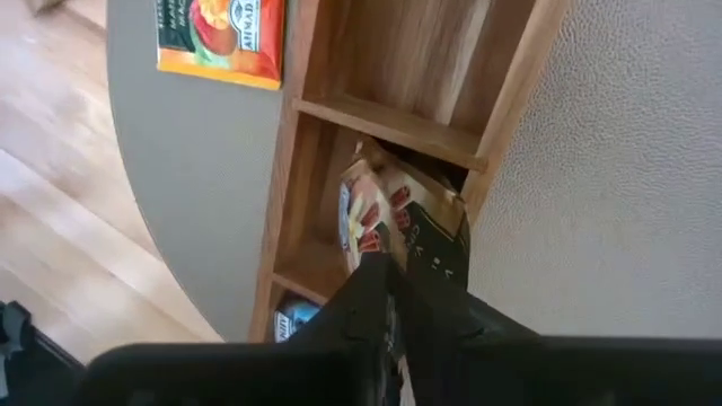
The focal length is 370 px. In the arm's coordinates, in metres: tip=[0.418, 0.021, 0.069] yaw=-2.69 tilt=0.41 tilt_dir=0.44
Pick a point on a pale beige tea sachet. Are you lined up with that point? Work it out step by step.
Pale beige tea sachet: pixel (376, 208)
Going straight down, the gripper lands at: (443, 196)
Error right in the image ≈ -0.011 m
Error up in the image ≈ 0.011 m (measured parallel to the ground, though from here the point appears below the landing spot)
Image right, in the arm's axes = (cos(yaw), sin(yaw)) = (cos(-2.69), sin(-2.69)) = (-0.900, -0.436)
Image up, in the arm's axes = (-sin(yaw), cos(yaw)) = (0.436, -0.900)
Move = error right × image right + error up × image up = -0.011 × (-0.900, -0.436) + 0.011 × (0.436, -0.900) = (0.015, -0.005) m
Target = tip + move = (0.418, 0.021) + (0.015, -0.005) = (0.433, 0.016) m
Length of the move = √(0.015² + (-0.005)²) = 0.016 m
Lined up (within 0.02 m)? 0.016 < 0.02, so yes
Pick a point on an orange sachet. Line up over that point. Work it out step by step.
Orange sachet: pixel (220, 40)
Going straight down, the gripper lands at: (443, 196)
Error right in the image ≈ -0.114 m
Error up in the image ≈ 0.070 m
Image right, in the arm's axes = (cos(yaw), sin(yaw)) = (cos(-2.69), sin(-2.69)) = (-0.900, -0.436)
Image up, in the arm's axes = (-sin(yaw), cos(yaw)) = (0.436, -0.900)
Move = error right × image right + error up × image up = -0.114 × (-0.900, -0.436) + 0.070 × (0.436, -0.900) = (0.133, -0.013) m
Target = tip + move = (0.418, 0.021) + (0.133, -0.013) = (0.551, 0.008) m
Length of the move = √(0.133² + (-0.013)²) = 0.134 m
Lined up before moving (within 0.02 m)? 0.134 ≥ 0.02, so no
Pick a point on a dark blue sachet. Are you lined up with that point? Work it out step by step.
Dark blue sachet: pixel (296, 315)
Going straight down, the gripper lands at: (443, 196)
Error right in the image ≈ -0.054 m
Error up in the image ≈ -0.053 m
Image right, in the arm's axes = (cos(yaw), sin(yaw)) = (cos(-2.69), sin(-2.69)) = (-0.900, -0.436)
Image up, in the arm's axes = (-sin(yaw), cos(yaw)) = (0.436, -0.900)
Move = error right × image right + error up × image up = -0.054 × (-0.900, -0.436) + (-0.053) × (0.436, -0.900) = (0.025, 0.071) m
Target = tip + move = (0.418, 0.021) + (0.025, 0.071) = (0.443, 0.092) m
Length of the move = √(0.025² + 0.071²) = 0.075 m
Lined up (within 0.02 m)? 0.075 ≥ 0.02, so no
